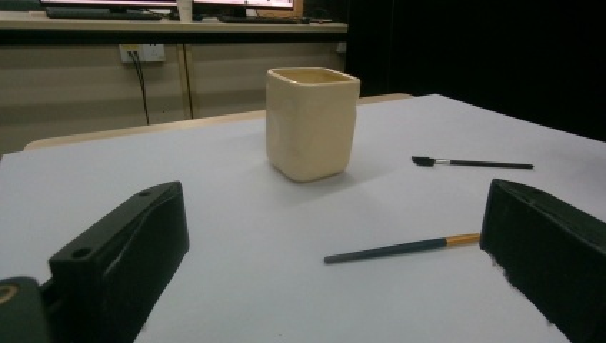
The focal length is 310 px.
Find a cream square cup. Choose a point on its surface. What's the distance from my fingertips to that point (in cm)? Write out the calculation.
Where the fingertips would meet: at (331, 189), depth: about 11.2 cm
Cream square cup: at (312, 95), depth: about 29.2 cm
Ahead = object depth - fingertip depth = 29.2 - 11.2 = 18.0 cm
Right of the fingertips: about -0.1 cm
Down from the fingertips: about -7.8 cm
Distance = sqrt(ahead^2 + right^2 + down^2) = sqrt(18.0^2 + (-0.1)^2 + (-7.8)^2) = 19.6 cm
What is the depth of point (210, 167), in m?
0.363
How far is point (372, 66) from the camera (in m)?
1.546
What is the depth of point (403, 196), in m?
0.333
